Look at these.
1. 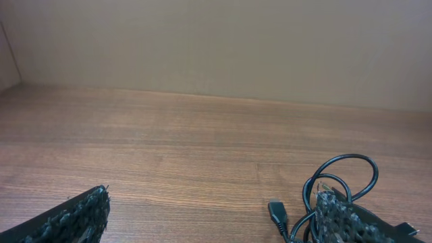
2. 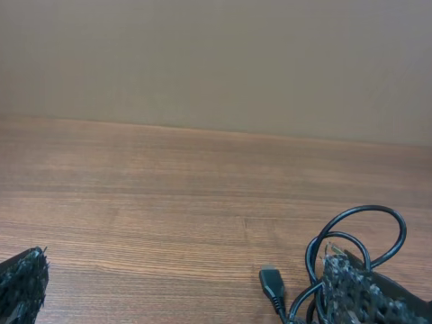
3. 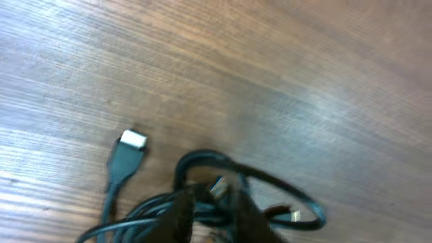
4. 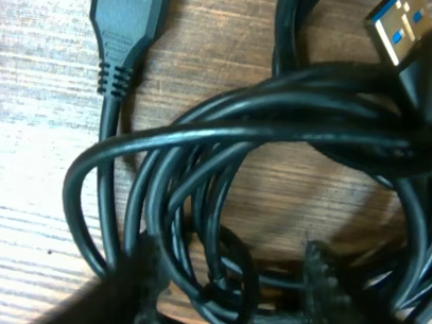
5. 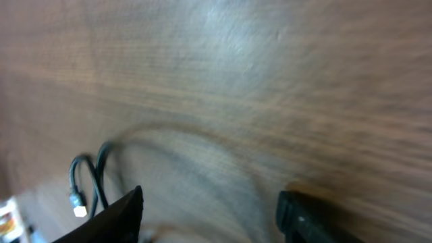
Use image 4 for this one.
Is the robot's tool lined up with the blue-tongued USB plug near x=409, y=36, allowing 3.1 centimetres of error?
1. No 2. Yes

1.

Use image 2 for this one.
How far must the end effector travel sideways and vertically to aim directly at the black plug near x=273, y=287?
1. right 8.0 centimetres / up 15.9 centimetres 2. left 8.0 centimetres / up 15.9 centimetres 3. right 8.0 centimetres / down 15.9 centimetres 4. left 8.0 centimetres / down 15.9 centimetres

3.

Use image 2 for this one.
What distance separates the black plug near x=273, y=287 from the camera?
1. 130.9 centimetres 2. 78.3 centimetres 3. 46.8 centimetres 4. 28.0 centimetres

4.

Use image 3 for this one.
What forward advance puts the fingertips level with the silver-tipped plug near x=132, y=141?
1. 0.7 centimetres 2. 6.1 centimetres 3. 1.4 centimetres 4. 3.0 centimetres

2.

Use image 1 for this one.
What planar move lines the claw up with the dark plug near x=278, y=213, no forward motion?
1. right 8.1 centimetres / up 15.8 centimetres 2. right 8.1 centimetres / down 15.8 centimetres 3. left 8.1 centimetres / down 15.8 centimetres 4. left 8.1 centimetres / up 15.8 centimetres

2.

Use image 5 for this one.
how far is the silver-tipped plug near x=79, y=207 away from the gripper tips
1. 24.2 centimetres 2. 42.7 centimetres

1.

